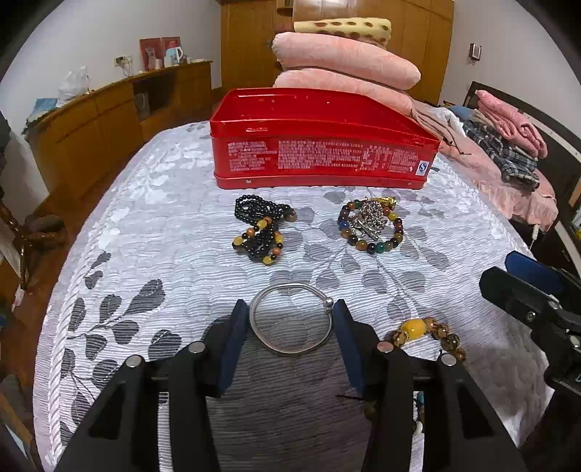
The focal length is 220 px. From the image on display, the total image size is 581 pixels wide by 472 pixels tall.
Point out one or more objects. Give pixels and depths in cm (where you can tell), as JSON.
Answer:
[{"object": "silver chain", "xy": [370, 226]}, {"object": "open red tin", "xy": [319, 146], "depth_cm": 18.3}, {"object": "wooden cabinet", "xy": [109, 121]}, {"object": "silver bangle", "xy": [290, 319]}, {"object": "yellow bead", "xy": [414, 330], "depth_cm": 10.9}, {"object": "black bead strand", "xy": [263, 227]}]

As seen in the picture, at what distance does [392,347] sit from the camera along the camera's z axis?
0.237 feet

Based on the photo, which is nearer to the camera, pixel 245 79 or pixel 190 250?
pixel 190 250

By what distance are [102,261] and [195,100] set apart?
2.539 meters

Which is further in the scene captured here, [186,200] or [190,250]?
[186,200]

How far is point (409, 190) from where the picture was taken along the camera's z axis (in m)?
0.228

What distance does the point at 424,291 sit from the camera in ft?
0.455

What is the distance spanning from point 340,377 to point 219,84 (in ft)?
13.815

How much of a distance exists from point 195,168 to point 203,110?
2.558 meters

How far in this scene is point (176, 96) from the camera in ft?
5.129

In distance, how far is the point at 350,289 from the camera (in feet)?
0.451

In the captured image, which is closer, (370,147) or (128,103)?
(370,147)

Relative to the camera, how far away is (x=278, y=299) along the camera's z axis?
0.426 ft

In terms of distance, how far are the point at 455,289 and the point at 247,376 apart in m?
0.162

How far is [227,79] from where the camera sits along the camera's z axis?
292.4 centimetres

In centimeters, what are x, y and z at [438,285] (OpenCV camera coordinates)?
(11.3, 2.9, 14.2)

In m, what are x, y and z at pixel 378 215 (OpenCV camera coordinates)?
(0.076, -0.028, 0.182)

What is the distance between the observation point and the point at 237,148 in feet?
0.569
